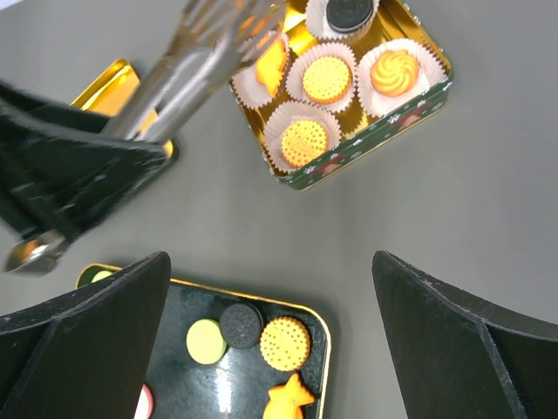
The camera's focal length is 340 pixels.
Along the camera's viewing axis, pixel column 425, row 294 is 9.7 cm out.
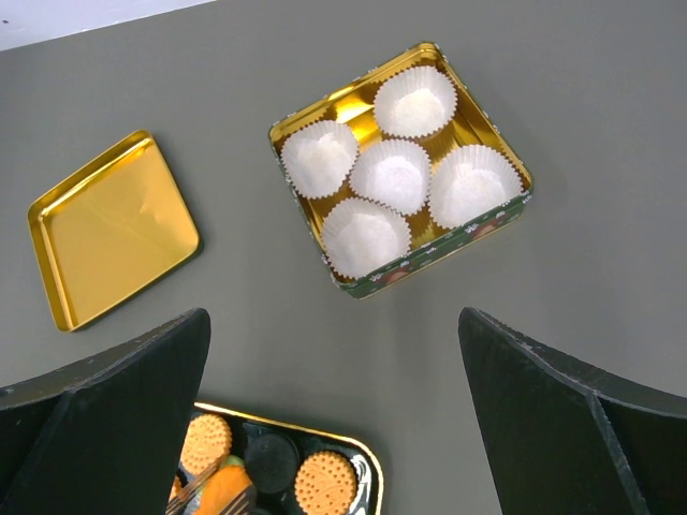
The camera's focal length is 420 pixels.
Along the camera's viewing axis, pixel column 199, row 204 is 42.9 cm out.
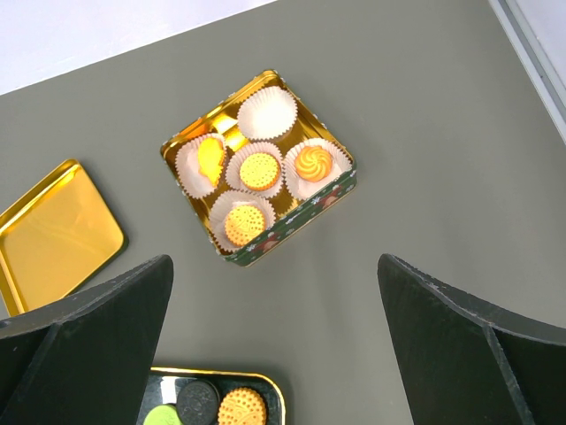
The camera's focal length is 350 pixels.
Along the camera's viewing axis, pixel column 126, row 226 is 45.0 cm out.
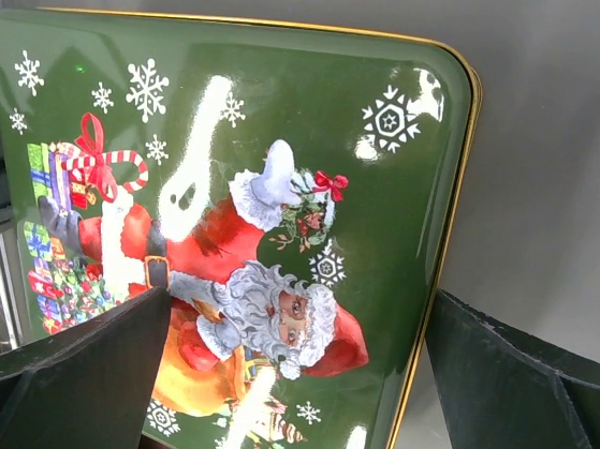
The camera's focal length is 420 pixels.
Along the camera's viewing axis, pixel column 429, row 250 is 11.8 cm out.
